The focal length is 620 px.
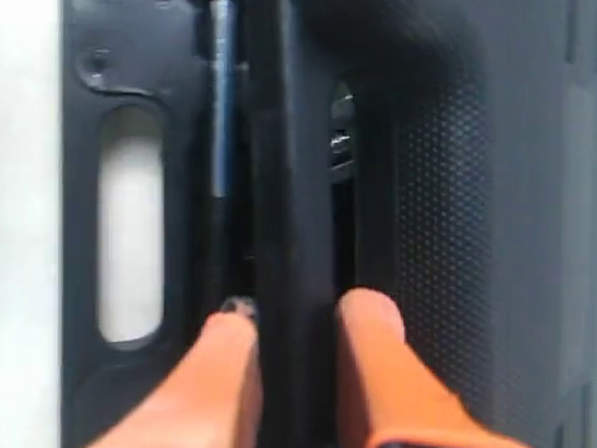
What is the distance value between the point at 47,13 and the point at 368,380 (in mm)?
214

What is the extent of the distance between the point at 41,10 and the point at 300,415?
201 mm

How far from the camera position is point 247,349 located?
0.095 meters

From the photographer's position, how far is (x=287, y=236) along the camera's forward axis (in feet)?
0.358

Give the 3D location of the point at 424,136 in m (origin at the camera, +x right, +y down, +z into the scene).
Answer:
(0.027, -0.019, 0.133)

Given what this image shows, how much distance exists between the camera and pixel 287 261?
0.109 meters

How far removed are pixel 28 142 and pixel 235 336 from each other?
0.182 meters

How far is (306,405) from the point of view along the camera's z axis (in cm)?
11.1

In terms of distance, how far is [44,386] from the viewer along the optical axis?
26.1 cm

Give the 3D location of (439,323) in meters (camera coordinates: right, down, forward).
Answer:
(0.030, 0.021, 0.135)

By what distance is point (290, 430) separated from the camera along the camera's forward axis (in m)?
0.111

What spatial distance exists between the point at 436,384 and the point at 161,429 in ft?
0.126

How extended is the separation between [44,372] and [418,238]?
0.188m

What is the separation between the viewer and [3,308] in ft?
0.829

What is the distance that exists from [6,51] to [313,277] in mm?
190

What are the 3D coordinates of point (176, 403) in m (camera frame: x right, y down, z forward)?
(-0.016, 0.023, 0.082)

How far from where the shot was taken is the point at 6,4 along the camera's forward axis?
23.8cm

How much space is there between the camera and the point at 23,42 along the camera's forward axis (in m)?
0.241
